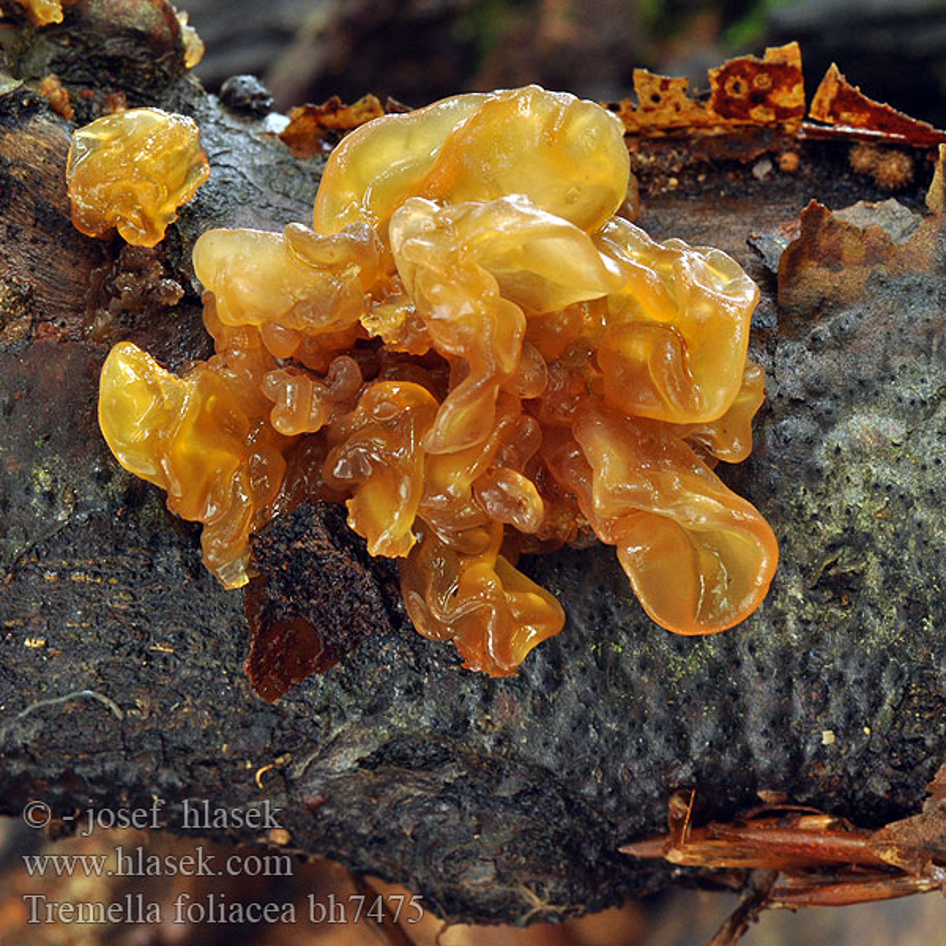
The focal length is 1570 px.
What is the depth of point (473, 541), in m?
0.12
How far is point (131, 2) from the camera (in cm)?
13.1
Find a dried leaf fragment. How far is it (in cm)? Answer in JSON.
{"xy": [726, 98], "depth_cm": 13.7}
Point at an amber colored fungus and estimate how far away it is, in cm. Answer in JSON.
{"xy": [469, 376], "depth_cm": 10.8}
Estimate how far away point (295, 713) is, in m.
0.12
